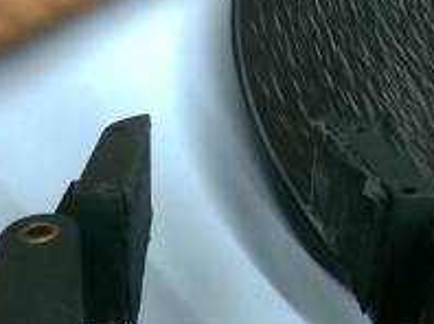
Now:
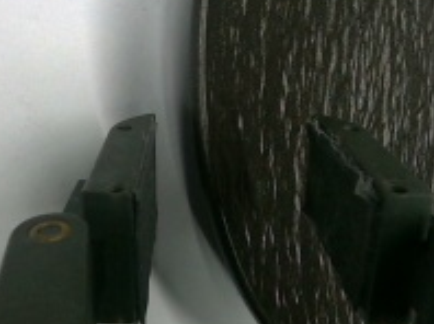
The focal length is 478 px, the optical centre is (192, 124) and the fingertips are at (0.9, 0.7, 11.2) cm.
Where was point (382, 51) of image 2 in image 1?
[406, 82]
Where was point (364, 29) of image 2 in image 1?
[383, 75]
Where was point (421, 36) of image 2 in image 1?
out of view
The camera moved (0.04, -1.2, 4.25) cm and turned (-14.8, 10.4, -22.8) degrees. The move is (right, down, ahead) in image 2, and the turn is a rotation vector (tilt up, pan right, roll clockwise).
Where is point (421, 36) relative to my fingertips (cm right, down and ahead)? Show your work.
Same point in image 1: out of view, so can't triangulate
Depth by eye ~ 18.2 cm
Right of the camera = (x - centre x) * depth / focal length = (421 - 192) * 18.2 / 478 = 8.7 cm
Down from the camera = (y - centre y) * depth / focal length = (36 - 124) * 18.2 / 478 = -3.4 cm
Offset = (right, down, depth) - fingertips = (8.7, -3.4, 18.2) - (0.9, 0.7, 11.2) = (7.8, -4.1, 7.0) cm
Is that point where the fingertips would close? no
